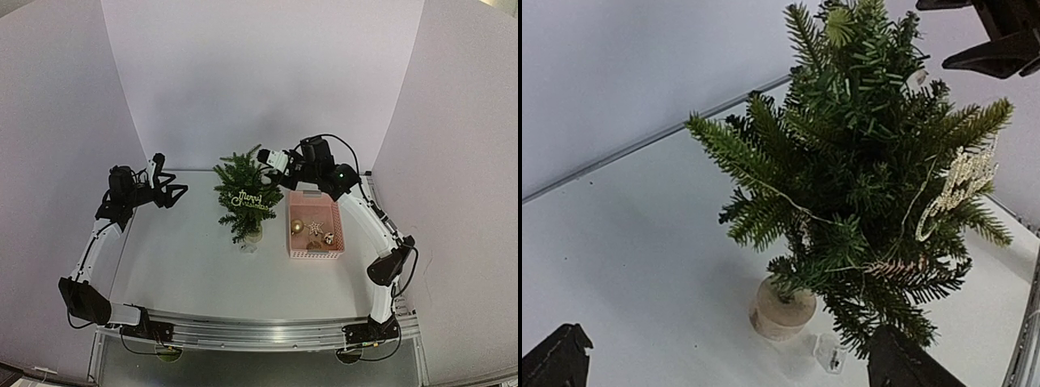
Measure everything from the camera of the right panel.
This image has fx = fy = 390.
You're trying to reach the tree at (867, 144). Move left or right?
right
What's the remaining forward stroke to the tree at (867, 144)? (Unit: centimetres) Number only.
15.4
